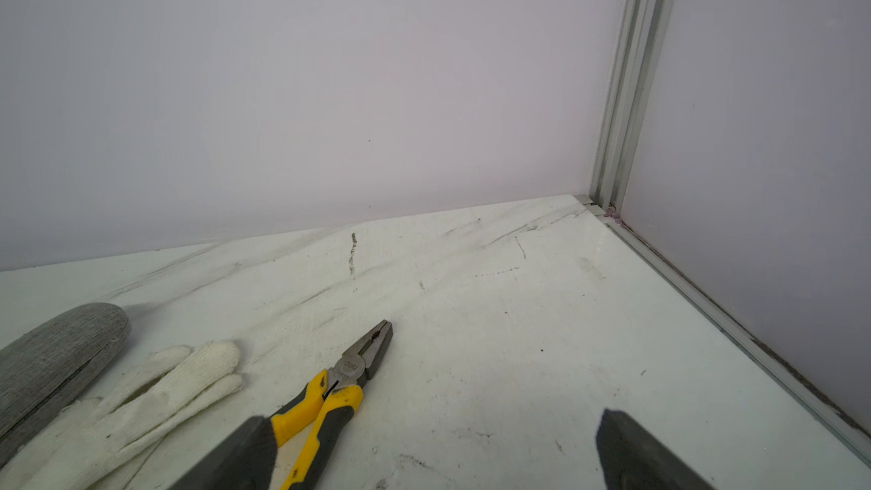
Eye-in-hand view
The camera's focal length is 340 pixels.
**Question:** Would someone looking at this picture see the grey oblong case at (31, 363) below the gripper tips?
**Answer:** No.

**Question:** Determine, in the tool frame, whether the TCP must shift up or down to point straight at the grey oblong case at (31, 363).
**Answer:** Down.

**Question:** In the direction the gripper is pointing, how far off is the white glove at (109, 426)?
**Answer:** 6.7 centimetres.

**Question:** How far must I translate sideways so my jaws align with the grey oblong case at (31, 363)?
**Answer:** Left: 24.7 centimetres.

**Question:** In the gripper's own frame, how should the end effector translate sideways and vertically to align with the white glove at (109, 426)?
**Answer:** Left: 18.1 centimetres, down: 9.0 centimetres.

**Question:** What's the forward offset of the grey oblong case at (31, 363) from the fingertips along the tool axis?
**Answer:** 9.7 centimetres.

